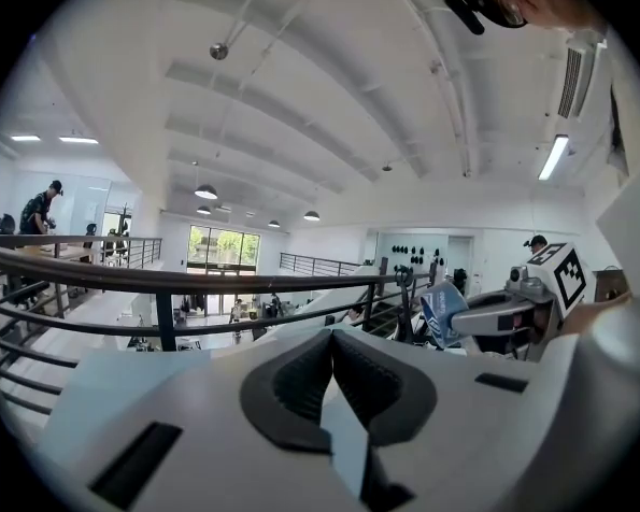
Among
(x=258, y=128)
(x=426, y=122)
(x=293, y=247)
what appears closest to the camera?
(x=426, y=122)

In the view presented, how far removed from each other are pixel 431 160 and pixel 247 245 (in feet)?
22.987

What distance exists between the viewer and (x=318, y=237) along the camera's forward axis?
6.330 m

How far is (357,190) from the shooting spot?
17.108ft

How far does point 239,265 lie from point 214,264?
107.9cm

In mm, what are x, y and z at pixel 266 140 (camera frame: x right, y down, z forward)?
(-1358, -2843, 3410)

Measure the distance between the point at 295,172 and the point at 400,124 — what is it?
3146 mm

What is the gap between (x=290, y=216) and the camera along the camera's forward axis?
6.906 m

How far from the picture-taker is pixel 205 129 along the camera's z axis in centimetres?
280.1

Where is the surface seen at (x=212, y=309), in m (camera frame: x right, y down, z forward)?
(-5.036, 2.498, 6.708)

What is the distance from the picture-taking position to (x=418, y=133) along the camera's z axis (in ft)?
7.658

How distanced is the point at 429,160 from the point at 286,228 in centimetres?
571.0

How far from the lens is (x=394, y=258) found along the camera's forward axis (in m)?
5.486

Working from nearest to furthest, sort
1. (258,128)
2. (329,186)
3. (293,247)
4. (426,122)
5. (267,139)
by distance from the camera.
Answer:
(426,122) → (258,128) → (267,139) → (329,186) → (293,247)

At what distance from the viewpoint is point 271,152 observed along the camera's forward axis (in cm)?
389.6

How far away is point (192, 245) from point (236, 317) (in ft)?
11.654

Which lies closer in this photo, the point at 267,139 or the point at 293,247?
the point at 267,139

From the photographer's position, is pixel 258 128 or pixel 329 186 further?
pixel 329 186

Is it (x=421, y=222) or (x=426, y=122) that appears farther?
(x=421, y=222)

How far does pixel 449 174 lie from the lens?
3.164 meters

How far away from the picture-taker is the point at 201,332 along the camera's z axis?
1.848 ft

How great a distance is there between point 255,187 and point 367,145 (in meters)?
4.236

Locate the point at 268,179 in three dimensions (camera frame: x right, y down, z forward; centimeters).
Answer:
(-181.2, -266.1, 520.7)
